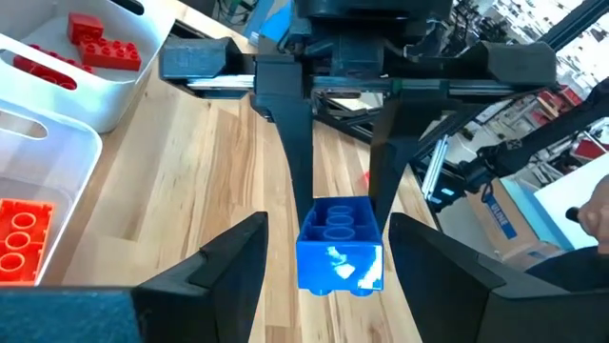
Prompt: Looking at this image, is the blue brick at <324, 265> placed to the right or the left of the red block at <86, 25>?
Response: right

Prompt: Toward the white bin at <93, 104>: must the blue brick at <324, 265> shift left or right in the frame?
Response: left

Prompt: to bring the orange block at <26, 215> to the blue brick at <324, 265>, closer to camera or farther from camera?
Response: closer

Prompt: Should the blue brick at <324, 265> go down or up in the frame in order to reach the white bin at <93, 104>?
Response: up

